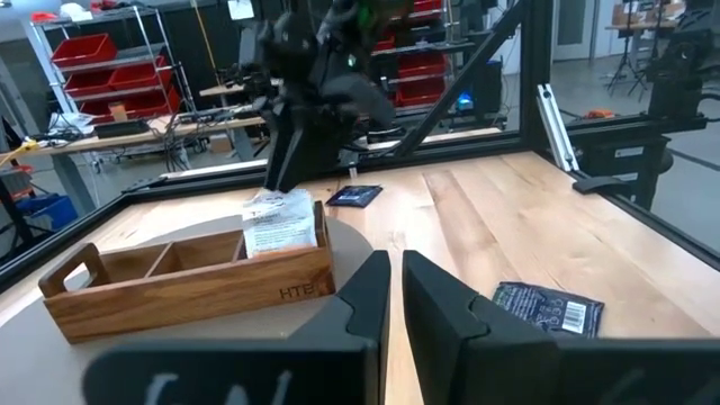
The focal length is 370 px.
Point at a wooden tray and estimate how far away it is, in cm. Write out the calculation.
Location: (188, 280)
Edge pixels: (44, 300), (329, 246)
Span in pixels = sqrt((329 - 44)**2 + (300 - 246)**2) = 290 px
True span ~ 24.3 cm
Depth = focal length * true span / span in pixels = 370 * 24.3 / 290 = 31.0 cm
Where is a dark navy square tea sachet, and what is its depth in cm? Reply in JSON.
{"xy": [566, 314], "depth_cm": 26.4}
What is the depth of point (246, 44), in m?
0.304
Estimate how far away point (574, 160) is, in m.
0.523
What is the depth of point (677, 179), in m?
2.236
